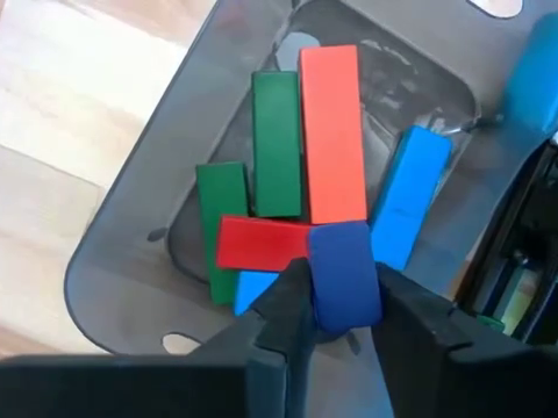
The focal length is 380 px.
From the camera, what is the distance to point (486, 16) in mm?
204

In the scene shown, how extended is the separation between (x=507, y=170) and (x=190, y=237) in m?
0.185

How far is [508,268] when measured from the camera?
19.5 cm

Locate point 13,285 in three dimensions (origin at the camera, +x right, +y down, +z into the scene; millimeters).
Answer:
(-149, 43, 220)

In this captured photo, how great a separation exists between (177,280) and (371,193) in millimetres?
121

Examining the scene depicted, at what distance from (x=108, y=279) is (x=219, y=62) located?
0.137 metres

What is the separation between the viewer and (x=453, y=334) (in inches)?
2.41

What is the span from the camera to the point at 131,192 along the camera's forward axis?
215 millimetres

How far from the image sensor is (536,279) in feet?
0.643

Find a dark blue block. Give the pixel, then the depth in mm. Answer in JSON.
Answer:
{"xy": [342, 273], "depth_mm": 88}

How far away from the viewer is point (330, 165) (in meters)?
0.194

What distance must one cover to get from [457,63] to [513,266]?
0.117 metres

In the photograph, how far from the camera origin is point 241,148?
21.2cm

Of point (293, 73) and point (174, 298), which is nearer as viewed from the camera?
point (293, 73)

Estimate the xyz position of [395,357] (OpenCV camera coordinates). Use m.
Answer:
(0.025, 0.032, 0.079)

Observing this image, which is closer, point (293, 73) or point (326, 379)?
point (293, 73)

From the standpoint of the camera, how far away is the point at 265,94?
0.631 ft
